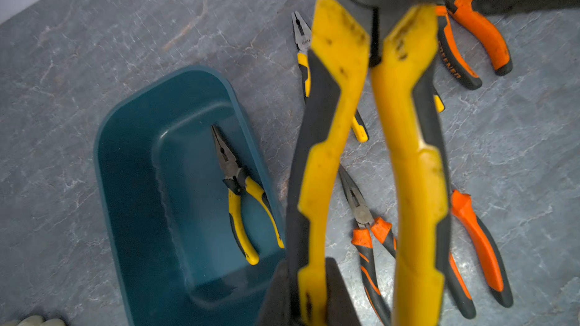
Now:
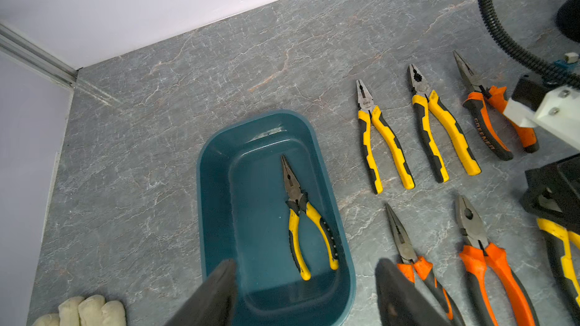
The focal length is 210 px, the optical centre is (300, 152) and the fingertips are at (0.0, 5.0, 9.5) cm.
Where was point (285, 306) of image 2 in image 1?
[236, 294]
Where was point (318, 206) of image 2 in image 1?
[259, 179]
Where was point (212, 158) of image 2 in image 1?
[118, 141]
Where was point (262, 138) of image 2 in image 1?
[183, 107]
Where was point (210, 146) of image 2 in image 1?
[110, 127]
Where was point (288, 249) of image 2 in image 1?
[231, 233]
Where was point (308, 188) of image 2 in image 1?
[246, 161]
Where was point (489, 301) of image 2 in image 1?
[453, 253]
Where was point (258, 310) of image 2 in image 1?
[207, 303]
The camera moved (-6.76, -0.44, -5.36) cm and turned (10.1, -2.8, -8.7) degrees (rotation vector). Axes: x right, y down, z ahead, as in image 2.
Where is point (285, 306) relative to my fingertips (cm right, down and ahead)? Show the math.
In image 1: (236, 294)
Lens distortion: small
With the camera's turn undone = (236, 294) rotated by (-10.1, 2.8, 8.7) degrees = (212, 340)
Shift in x = 212 - 285 = -73 px
Pixels from centre = 212 - 300 = -88 px
Depth = (focal length * move right - pixels from centre * move ahead) / shift = (210 * (-6.76) - (-88) * (-5.36)) / (-73) = (-1419.6 - 471.68) / (-73) = -1891.28 / (-73) = 25.9 cm
Right of the camera ≈ -1.9 cm
Down from the camera ≈ 17.9 cm
From the fingertips = (right, down, depth) - fingertips = (-1.9, 17.9, 25.9) - (0.0, 5.0, 9.5) = (-1.9, 12.9, 16.4) cm
Is that point where the fingertips would close? no
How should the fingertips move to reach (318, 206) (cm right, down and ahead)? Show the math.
In image 1: (259, 179)
Lens distortion: small
With the camera's turn undone = (259, 179) rotated by (-10.1, 2.8, 8.7) degrees = (262, 211)
Shift in x = 262 - 318 = -56 px
Pixels from centre = 262 - 300 = -38 px
Depth = (focal length * move right - pixels from centre * move ahead) / shift = (210 * (-6.76) - (-38) * (-5.36)) / (-56) = (-1419.6 - 203.68) / (-56) = -1623.28 / (-56) = 29.0 cm
Right of the camera ≈ 2.4 cm
Down from the camera ≈ 6.9 cm
From the fingertips = (right, down, depth) - fingertips = (2.4, 6.9, 29.0) - (0.0, 5.0, 9.5) = (2.4, 1.9, 19.5) cm
Is that point where the fingertips would close? no
